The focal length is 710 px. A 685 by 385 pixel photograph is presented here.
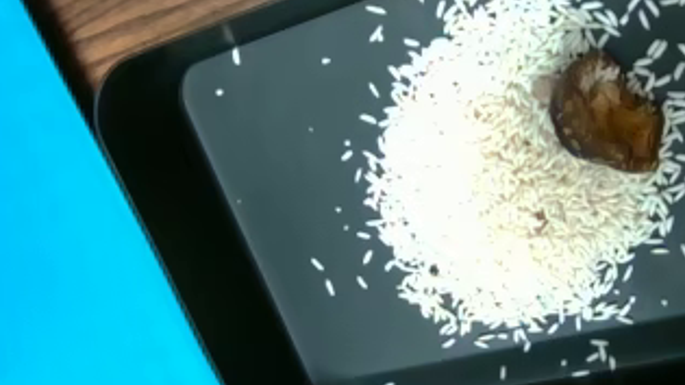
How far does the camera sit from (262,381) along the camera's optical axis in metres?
0.30

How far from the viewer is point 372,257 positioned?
11.17 inches

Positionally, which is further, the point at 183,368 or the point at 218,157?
the point at 183,368

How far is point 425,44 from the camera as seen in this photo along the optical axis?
24.7 cm

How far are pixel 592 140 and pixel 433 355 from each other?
4.70 inches

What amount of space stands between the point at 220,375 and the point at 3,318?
13.5 centimetres

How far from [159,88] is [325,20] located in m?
0.07

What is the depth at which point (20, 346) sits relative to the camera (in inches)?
14.12

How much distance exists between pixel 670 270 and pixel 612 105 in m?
0.07

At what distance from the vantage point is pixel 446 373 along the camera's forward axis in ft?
0.97

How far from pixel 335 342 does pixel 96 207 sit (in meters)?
0.12

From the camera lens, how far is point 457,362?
29.1 centimetres

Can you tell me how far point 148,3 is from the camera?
0.908 feet

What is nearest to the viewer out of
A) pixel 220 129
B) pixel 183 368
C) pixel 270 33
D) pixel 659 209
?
pixel 659 209

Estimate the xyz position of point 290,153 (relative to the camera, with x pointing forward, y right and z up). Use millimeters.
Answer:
(278, -19, 15)

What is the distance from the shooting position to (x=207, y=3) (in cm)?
27.0

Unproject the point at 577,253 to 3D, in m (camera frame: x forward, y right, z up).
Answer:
(0.256, 0.088, -0.023)

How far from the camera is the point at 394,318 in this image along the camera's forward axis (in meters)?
0.29

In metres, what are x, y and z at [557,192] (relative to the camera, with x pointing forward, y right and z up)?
(0.248, 0.078, 0.000)

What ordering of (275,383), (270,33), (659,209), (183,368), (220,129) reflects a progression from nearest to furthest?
(659,209) < (270,33) < (220,129) < (275,383) < (183,368)

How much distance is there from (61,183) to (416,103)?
161mm

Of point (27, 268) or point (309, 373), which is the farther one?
point (27, 268)

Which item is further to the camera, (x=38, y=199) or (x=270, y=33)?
(x=38, y=199)
